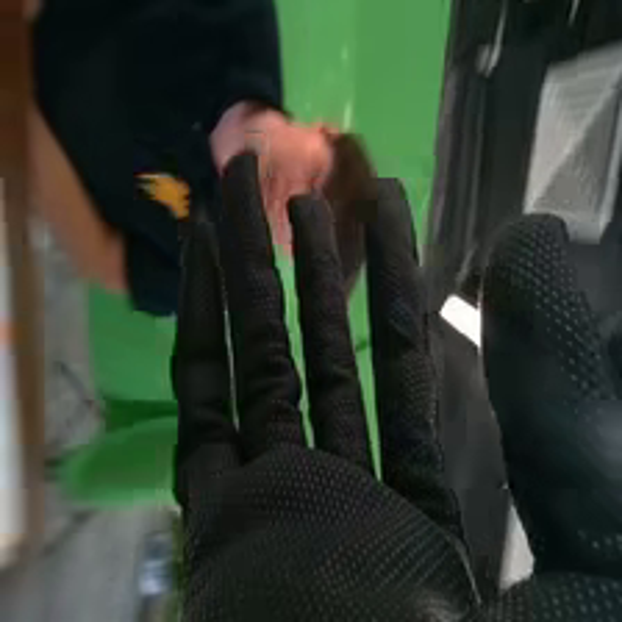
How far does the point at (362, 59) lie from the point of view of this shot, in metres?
About 1.276 m.
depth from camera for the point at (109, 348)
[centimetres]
Approximately 136.8 cm.
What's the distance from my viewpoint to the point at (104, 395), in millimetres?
1389 mm or so.
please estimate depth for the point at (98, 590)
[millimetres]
That's 1942 mm.
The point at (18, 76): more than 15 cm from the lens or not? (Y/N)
Y.
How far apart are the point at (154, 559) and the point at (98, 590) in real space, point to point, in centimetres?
Roughly 64.8 cm in a straight line.
